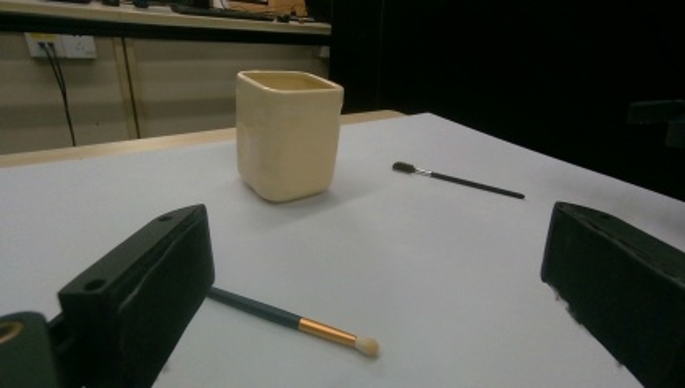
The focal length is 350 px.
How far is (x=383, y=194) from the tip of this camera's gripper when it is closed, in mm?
276

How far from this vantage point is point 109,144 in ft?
1.515

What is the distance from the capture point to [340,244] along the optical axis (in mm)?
295

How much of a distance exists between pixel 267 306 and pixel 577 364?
0.197 metres

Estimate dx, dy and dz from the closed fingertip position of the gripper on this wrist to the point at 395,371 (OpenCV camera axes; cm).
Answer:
(1.9, 9.3, 8.4)

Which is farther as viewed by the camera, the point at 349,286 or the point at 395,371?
the point at 349,286

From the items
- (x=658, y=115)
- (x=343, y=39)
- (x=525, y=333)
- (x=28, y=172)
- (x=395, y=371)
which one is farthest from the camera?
(x=343, y=39)

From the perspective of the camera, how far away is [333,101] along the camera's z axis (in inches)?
12.42

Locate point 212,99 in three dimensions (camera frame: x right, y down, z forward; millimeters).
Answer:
(-573, -418, 1548)

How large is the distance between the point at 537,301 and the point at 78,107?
147.3 centimetres

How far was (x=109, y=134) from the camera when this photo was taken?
1314 mm

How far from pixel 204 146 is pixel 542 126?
105.0cm

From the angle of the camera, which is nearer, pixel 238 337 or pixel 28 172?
pixel 238 337

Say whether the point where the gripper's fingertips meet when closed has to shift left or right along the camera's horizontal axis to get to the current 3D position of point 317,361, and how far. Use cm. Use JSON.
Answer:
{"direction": "left", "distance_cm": 2.4}

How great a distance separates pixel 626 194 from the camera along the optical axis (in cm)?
46.8

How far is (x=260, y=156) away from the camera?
1.028 feet

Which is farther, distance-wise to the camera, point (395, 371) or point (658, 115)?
point (658, 115)

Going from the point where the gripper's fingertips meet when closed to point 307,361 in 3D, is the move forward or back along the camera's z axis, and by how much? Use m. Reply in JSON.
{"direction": "forward", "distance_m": 0.083}

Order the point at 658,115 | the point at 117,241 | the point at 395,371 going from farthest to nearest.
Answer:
the point at 658,115
the point at 117,241
the point at 395,371

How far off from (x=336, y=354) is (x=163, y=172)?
0.276 meters

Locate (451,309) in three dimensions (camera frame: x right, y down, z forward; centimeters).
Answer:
(7.7, 8.1, 24.4)

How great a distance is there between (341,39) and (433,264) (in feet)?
4.264

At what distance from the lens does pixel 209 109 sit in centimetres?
155.5

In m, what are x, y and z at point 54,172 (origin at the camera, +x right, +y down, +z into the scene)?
(-0.282, -0.021, 0.340)

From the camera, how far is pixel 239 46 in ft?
5.027

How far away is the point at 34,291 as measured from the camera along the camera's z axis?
214mm

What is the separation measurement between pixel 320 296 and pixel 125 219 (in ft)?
0.591
